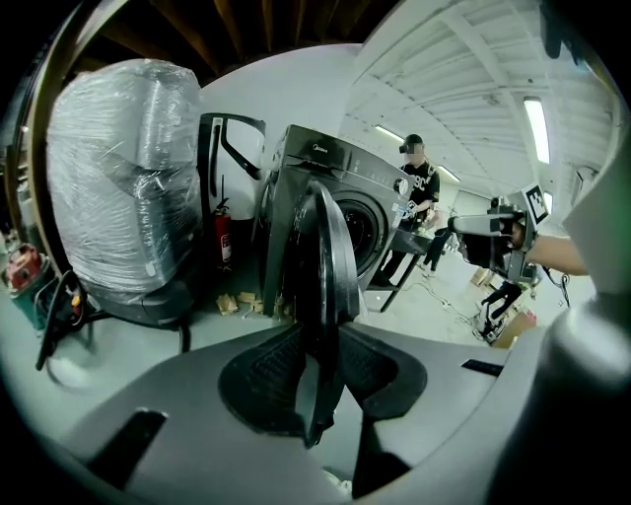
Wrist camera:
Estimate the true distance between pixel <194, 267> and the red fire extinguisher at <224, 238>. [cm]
24.0

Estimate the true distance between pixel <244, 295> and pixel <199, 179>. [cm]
70.5

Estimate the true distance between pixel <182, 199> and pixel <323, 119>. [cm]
153.7

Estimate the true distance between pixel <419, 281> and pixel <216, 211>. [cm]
270.3

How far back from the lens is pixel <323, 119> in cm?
126.0

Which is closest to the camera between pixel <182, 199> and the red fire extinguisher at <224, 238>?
pixel <182, 199>

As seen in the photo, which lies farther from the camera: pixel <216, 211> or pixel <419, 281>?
pixel <419, 281>

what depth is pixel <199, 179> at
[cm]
64.1

